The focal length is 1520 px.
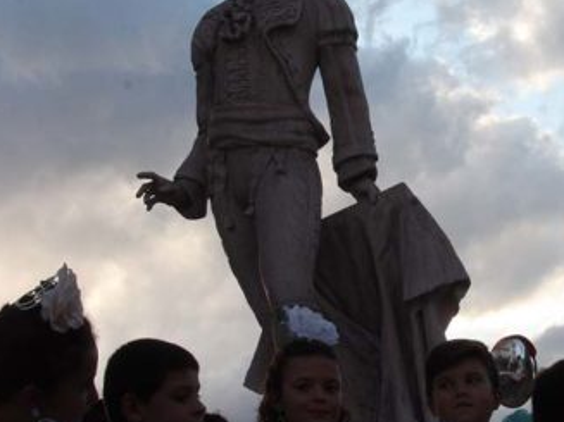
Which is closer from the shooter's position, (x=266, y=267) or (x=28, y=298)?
(x=28, y=298)

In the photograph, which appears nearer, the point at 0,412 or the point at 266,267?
the point at 0,412

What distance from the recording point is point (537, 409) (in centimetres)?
465

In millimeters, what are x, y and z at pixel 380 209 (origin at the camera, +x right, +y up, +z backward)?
(509, 9, -7880)

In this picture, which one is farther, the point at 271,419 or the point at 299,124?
the point at 299,124

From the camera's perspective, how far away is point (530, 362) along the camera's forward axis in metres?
7.29

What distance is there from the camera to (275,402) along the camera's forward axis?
407 centimetres

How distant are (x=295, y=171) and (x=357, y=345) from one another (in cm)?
97

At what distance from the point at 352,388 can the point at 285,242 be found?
33.1 inches

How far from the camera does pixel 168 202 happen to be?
8.20 metres

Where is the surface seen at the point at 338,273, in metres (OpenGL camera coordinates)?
(0.30, -0.33, -8.09)

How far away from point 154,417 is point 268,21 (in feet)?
15.2

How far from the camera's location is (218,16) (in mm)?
8143

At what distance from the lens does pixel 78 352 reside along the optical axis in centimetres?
337

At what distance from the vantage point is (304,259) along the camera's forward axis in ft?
25.8

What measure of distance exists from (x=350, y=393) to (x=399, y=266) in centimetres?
73

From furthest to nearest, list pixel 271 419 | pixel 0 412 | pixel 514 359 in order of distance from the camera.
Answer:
pixel 514 359
pixel 271 419
pixel 0 412

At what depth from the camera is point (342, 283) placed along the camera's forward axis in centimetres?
808

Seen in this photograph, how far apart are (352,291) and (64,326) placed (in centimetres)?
480

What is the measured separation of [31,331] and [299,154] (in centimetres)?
470

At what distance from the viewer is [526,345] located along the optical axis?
24.2 ft

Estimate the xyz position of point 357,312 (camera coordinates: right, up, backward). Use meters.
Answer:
(0.40, -0.54, -8.04)

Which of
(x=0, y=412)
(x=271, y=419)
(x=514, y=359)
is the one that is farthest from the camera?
(x=514, y=359)
